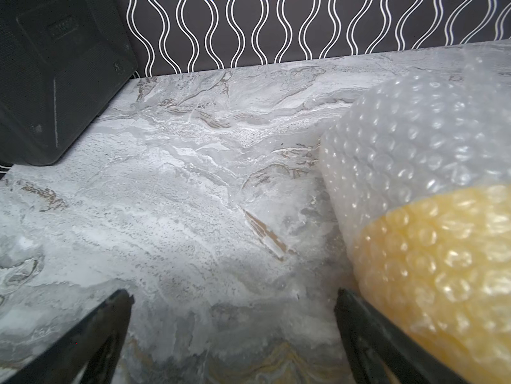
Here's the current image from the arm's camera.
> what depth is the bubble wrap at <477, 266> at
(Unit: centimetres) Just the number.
7.6
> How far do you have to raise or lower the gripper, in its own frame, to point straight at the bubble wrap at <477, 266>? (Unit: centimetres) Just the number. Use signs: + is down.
-2.9
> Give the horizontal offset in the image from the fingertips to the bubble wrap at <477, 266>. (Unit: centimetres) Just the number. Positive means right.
8.6
